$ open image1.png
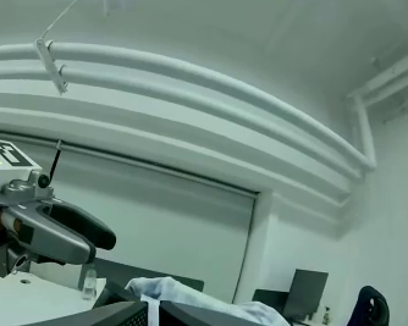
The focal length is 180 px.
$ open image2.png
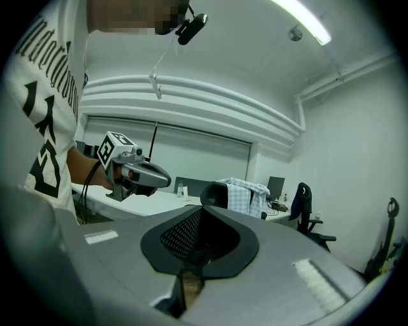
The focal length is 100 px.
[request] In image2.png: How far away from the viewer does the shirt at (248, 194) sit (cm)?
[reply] It's 39.2 centimeters away.
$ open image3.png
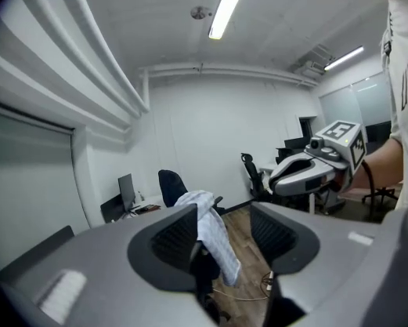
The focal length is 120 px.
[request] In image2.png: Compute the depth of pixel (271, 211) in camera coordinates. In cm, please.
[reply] I'd say 108.1 centimeters.
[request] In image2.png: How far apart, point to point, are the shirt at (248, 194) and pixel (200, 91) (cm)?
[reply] It's about 124.2 centimeters.
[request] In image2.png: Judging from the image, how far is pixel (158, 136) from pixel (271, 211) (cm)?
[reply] 202.3 centimeters
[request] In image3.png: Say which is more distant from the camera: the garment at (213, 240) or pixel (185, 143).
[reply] My answer is pixel (185, 143).
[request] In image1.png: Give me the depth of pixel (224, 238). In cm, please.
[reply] Pixel (224, 238) sits about 144.7 centimeters away.
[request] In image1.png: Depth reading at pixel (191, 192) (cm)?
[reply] Approximately 148.1 centimeters.
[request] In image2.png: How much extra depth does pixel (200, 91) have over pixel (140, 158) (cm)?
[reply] Pixel (200, 91) sits 83.2 centimeters further back.
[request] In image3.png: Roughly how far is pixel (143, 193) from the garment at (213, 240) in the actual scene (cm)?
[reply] They're about 219.6 centimeters apart.
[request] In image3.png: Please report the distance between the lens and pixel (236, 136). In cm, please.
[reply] About 221.3 centimeters.
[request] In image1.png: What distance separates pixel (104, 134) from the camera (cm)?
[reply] Maybe 122.0 centimeters.
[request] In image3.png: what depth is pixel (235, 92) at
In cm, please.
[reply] Roughly 217.0 centimeters.
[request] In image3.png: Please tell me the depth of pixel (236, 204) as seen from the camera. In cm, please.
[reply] The camera is 228.3 centimeters from pixel (236, 204).
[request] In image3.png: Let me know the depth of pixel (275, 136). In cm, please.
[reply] 235.0 centimeters.
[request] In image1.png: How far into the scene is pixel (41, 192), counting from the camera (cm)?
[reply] The camera is 16.1 centimeters from pixel (41, 192).
